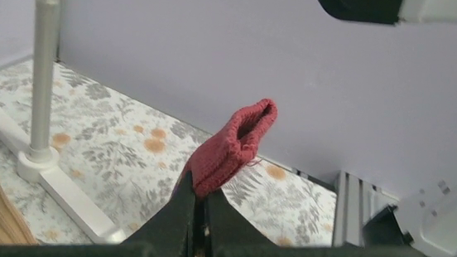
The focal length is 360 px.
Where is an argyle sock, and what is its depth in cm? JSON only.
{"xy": [226, 152], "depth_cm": 11.4}
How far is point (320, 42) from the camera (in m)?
0.668
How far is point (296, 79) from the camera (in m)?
0.712
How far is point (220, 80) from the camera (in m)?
0.768
